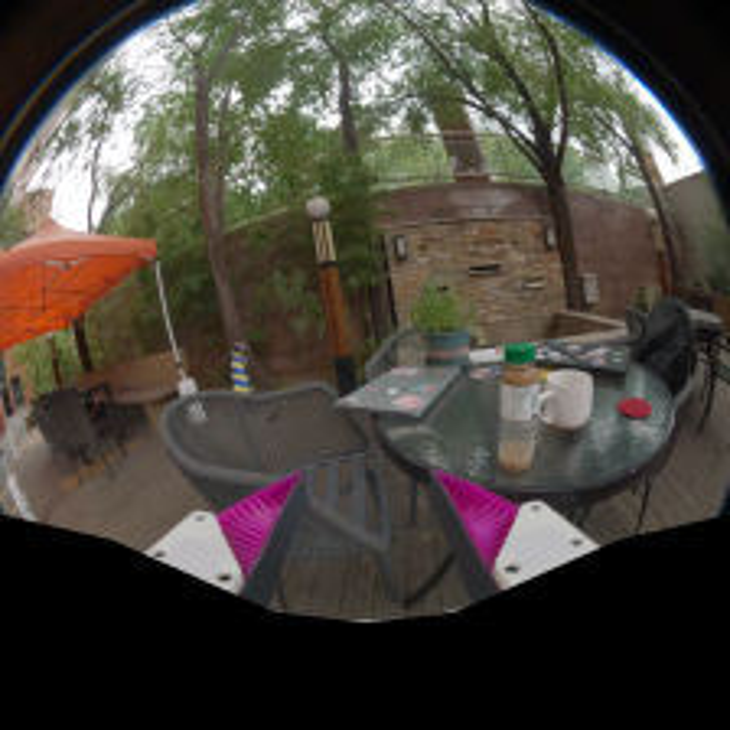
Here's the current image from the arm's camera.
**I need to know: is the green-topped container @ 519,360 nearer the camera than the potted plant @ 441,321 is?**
yes

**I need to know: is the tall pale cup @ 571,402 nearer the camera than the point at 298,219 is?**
yes

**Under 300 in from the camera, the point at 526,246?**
yes

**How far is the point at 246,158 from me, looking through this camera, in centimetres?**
266 cm

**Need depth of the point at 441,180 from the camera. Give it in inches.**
129 in

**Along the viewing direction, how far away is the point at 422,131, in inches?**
120 in

